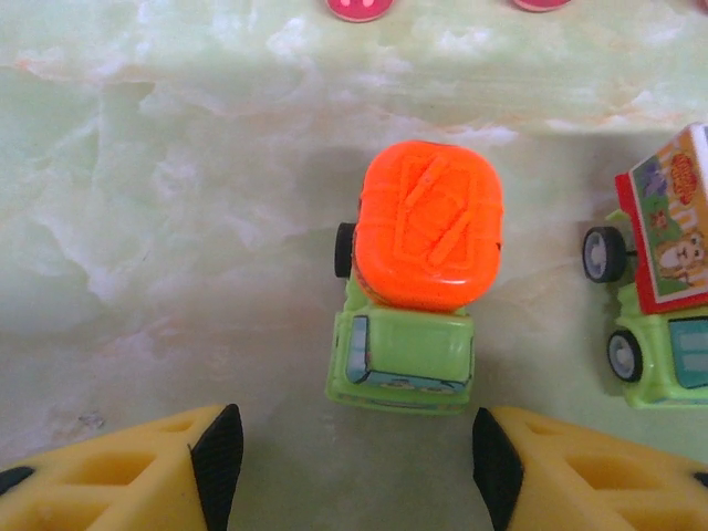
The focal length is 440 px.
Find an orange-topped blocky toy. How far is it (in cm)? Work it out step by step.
Position in the image: (428, 227)
Opposite edges: (419, 309), (441, 145)
Apparent span = sqrt((441 - 419)^2 + (309 - 145)^2) = 165 px
Physical span ≈ 2.8 cm
Depth = focal length * physical span / apparent span = 440 * 2.8 / 165 = 7.5 cm
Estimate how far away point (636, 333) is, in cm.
8.8
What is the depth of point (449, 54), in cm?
12.2
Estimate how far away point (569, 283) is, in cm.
10.3
